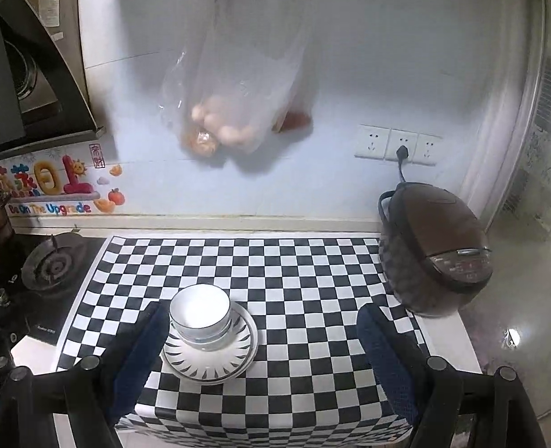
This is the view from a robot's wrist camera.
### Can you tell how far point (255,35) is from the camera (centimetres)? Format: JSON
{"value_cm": 46.2}

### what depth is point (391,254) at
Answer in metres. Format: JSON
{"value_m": 0.595}

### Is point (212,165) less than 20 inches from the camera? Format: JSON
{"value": false}

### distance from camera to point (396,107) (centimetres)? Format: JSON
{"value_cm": 59.3}

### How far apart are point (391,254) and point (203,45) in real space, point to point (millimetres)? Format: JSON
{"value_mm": 615}

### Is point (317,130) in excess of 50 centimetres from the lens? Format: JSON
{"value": true}

